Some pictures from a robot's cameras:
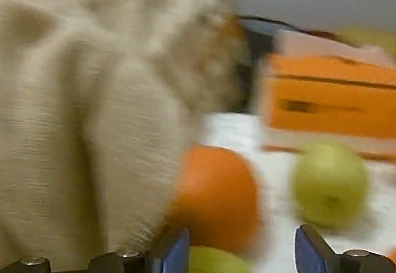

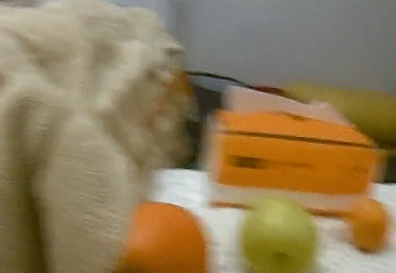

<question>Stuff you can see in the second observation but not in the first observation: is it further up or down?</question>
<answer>Up</answer>
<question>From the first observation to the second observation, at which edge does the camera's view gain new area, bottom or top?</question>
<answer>Top</answer>
